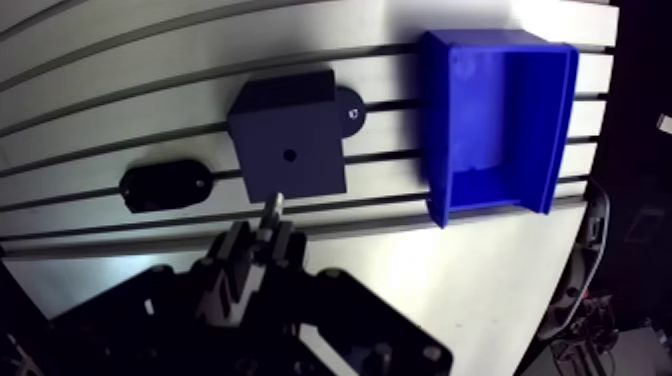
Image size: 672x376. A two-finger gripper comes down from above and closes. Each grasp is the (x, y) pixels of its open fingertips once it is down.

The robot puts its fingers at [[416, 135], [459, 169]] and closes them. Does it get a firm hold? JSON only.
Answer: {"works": false, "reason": "off_balance"}

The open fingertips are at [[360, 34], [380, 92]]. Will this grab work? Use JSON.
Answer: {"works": false, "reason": "misses"}

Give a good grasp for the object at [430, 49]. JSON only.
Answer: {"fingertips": [[420, 110], [458, 105]]}

